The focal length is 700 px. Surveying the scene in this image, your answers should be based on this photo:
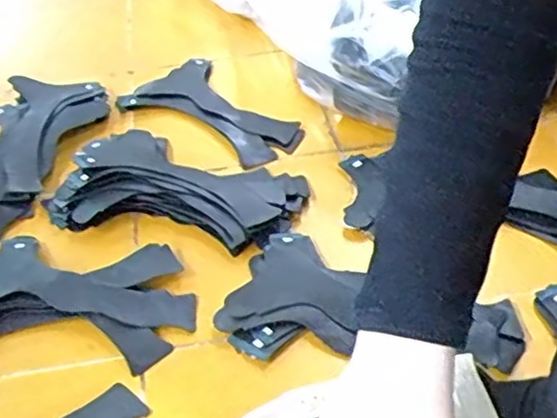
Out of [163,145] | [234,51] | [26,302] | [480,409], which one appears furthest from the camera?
[234,51]

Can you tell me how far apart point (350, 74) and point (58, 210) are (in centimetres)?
29.6

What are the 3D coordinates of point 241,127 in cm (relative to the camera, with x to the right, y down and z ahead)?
(-3.7, -8.2, 70.2)

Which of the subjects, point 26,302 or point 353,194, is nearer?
point 26,302

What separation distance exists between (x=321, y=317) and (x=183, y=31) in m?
0.496

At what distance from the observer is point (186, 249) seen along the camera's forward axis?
1.933 feet

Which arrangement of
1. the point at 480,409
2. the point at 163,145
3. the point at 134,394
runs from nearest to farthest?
the point at 480,409
the point at 134,394
the point at 163,145

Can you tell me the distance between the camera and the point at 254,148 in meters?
0.681

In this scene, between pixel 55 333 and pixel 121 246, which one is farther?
pixel 121 246

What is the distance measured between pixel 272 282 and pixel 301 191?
4.57 inches

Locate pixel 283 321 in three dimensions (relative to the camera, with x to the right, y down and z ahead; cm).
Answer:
(0.4, 8.4, 52.1)

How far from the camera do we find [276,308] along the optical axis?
526 mm

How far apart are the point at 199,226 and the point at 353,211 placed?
0.438 feet

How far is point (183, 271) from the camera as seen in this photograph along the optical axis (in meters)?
0.569

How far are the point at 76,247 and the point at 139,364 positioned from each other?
0.137m

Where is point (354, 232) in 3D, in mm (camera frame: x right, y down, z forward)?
(64, 20, 592)

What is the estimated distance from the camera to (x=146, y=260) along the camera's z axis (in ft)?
1.874

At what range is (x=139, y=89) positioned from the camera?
2.496 ft

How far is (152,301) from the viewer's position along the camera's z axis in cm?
54.2

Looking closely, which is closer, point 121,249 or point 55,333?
point 55,333

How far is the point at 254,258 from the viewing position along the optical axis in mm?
577

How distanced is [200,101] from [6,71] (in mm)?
305

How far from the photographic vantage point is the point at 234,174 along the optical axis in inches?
25.75
